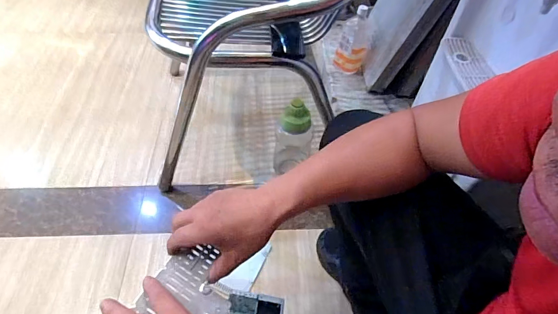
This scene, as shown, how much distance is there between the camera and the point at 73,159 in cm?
102.2

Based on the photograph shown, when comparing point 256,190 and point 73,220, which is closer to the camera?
point 256,190

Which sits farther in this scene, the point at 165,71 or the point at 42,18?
the point at 42,18

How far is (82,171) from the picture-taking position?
1.008m

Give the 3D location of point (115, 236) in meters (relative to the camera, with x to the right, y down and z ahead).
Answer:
(-0.434, 0.211, 0.901)

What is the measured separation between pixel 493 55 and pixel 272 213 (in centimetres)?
47.8

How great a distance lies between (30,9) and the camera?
5.429 feet

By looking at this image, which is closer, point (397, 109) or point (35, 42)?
point (397, 109)

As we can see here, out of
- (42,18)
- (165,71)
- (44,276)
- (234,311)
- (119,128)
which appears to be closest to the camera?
(234,311)

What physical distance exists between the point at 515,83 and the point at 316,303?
633mm

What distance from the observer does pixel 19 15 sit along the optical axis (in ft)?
5.360

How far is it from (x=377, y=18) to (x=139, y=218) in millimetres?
994

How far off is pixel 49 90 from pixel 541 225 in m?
1.510

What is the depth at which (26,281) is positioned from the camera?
0.843 meters

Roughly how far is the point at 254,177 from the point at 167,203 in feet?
0.846

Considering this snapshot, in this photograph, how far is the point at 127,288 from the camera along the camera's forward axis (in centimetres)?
82.2

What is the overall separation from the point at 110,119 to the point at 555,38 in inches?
45.13

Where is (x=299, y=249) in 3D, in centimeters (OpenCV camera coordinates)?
(5.4, 23.9, 88.1)

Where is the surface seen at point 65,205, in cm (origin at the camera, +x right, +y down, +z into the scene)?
(-59.6, 13.6, 94.7)

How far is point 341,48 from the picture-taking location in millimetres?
1165

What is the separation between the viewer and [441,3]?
2.952 ft

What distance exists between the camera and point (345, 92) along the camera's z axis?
45.37 inches

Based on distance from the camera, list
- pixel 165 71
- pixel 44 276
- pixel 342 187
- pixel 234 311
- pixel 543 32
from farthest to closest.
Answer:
pixel 165 71
pixel 44 276
pixel 234 311
pixel 543 32
pixel 342 187
